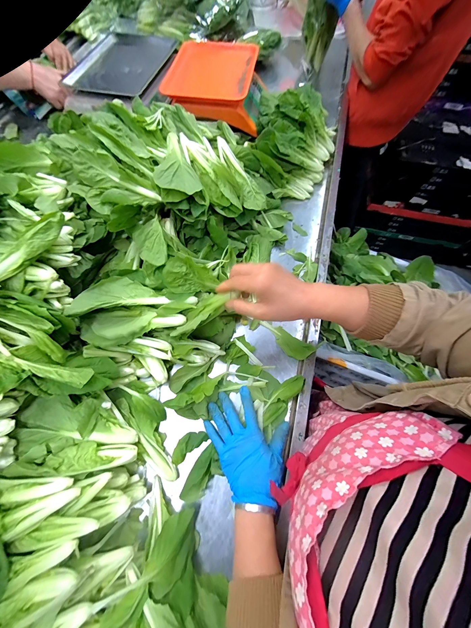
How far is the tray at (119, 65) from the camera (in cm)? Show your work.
Edge pixels: (62, 83), (176, 42)
True size ≈ 35.0 cm
Size in pixels = √((176 - 62)² + (83 - 42)²) = 121 px
Focal length ≈ 240 px
Distance = focal length · true size / size in pixels = 240 · 35.0 / 121 = 69.4 cm
